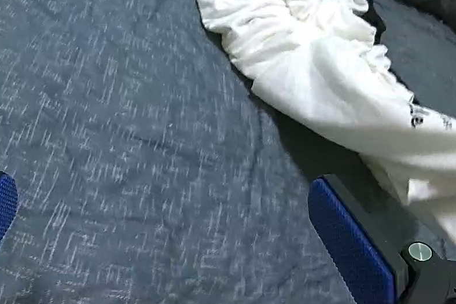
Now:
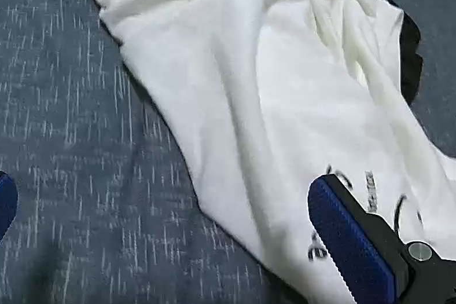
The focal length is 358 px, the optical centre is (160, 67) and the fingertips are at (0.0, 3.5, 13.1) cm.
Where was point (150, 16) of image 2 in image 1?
[271, 61]
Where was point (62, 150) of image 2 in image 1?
[217, 142]
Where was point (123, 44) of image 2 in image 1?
[254, 81]
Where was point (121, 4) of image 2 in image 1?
[252, 55]
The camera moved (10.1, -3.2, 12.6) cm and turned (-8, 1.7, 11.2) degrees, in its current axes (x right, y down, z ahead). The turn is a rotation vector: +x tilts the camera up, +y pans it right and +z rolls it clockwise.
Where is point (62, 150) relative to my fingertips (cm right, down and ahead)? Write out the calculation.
Same point in image 1: (217, 142)
Lens distortion: small
Without the rotation = (217, 142) rotated by (8, -1.7, -11.2) degrees = (214, 80)
Disparity in x = 214 - 62 = 152 px
Pixels from centre = 214 - 160 = 54 px
Depth = (focal length * move right - pixels from centre * move ahead) / disparity = (358 * 10.1 - 54 * 12.6) / 152 = (3615.8 - 680.4) / 152 = 2935.4 / 152 = 19.3 cm
Right of the camera: about -5.5 cm
Down from the camera: about 4.7 cm
From the fingertips = (right, down, depth) - fingertips = (-5.5, 4.7, 19.3) - (0.0, 3.5, 13.1) = (-5.5, 1.2, 6.2) cm
Between the fingers? no
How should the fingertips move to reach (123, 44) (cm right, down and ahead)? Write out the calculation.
Same point in image 1: (254, 81)
Lens distortion: small
Without the rotation = (254, 81) rotated by (8, -1.7, -11.2) degrees = (240, 14)
Disparity in x = 240 - 123 = 117 px
Pixels from centre = 240 - 160 = 80 px
Depth = (focal length * move right - pixels from centre * move ahead) / disparity = (358 * 10.1 - 80 * 12.6) / 117 = (3615.8 - 1008) / 117 = 2607.8 / 117 = 22.3 cm
Right of the camera = (x - centre x) * depth / focal length = (123 - 160) * 22.3 / 358 = -2.3 cm
Down from the camera = (y - centre y) * depth / focal length = (44 - 67) * 22.3 / 358 = -1.4 cm
From the fingertips = (right, down, depth) - fingertips = (-2.3, -1.4, 22.3) - (0.0, 3.5, 13.1) = (-2.3, -4.9, 9.2) cm
Between the fingers? no
